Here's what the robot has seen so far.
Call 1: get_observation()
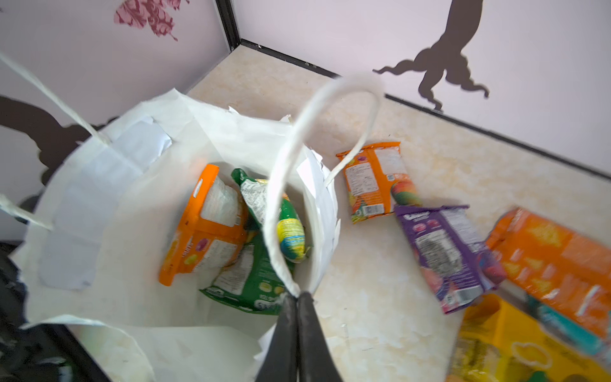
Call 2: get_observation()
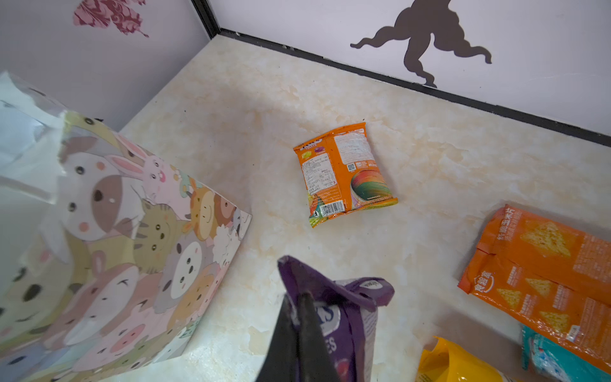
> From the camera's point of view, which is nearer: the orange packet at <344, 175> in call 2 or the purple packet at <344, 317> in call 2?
the purple packet
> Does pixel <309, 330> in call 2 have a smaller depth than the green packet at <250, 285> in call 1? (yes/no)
yes
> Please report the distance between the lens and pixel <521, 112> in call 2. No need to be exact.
0.38 m
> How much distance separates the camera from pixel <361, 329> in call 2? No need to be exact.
0.09 m
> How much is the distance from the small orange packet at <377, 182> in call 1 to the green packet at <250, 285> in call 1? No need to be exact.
0.27 m
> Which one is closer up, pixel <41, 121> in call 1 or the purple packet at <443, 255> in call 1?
the purple packet at <443, 255> in call 1
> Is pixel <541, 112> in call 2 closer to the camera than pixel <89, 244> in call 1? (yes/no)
no
